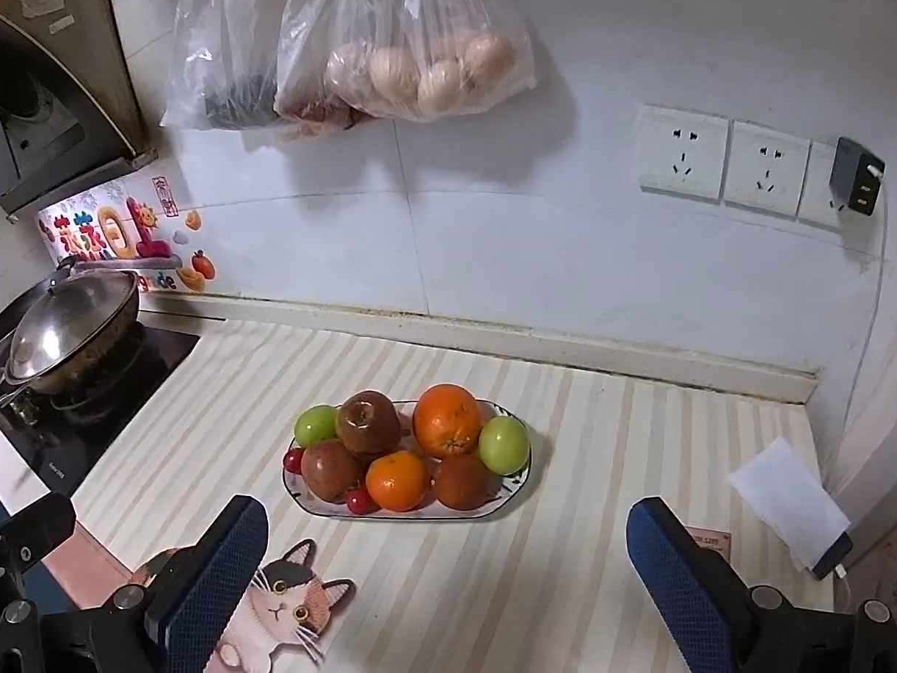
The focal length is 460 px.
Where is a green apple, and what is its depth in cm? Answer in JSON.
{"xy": [503, 449], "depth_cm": 43.6}
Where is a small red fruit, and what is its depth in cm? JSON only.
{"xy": [360, 505], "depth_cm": 44.0}
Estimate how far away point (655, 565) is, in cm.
9.5
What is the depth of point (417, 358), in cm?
64.6
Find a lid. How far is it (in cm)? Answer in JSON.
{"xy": [71, 313], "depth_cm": 57.0}
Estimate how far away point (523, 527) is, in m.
0.44
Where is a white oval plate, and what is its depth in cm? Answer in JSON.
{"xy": [430, 511], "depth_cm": 44.6}
